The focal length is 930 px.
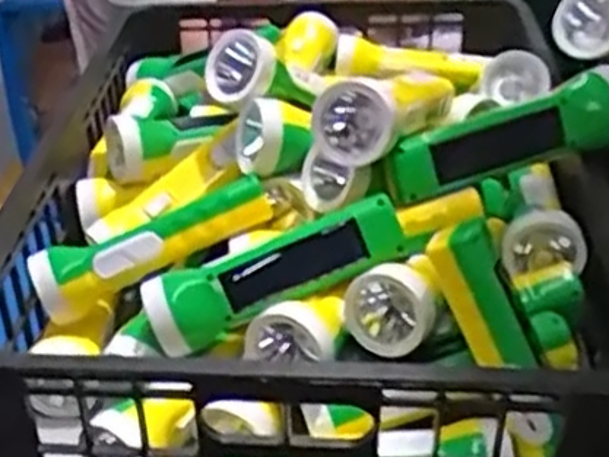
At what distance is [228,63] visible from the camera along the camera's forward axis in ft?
2.155

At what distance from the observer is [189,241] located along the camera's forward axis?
0.615 meters

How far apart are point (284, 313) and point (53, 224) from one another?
22.5 cm

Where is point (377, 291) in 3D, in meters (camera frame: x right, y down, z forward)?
(0.043, 0.038, 0.565)

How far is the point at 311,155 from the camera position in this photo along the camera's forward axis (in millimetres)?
613

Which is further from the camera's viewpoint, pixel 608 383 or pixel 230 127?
pixel 230 127

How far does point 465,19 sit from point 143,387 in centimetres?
56.4

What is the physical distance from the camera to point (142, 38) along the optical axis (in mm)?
941

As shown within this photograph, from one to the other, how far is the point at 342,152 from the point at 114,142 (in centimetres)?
21.3

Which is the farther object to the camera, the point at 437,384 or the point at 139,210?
the point at 139,210

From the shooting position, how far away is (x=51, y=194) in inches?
26.70

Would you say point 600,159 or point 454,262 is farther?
point 600,159

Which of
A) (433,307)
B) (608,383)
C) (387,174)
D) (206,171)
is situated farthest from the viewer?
(206,171)

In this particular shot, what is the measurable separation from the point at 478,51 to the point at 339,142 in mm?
388

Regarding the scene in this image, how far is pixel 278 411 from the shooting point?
54.8 cm

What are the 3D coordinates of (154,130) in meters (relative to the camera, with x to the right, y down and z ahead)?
(-0.116, -0.075, 0.716)

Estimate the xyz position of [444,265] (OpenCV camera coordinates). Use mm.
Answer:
(76, 20, 519)

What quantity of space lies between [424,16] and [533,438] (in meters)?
0.527

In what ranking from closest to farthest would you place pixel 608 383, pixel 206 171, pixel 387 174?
pixel 608 383 < pixel 387 174 < pixel 206 171

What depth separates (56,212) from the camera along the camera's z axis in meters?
0.686

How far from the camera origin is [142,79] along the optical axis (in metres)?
0.877

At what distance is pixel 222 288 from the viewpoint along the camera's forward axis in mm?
575

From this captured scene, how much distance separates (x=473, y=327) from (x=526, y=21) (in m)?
0.431
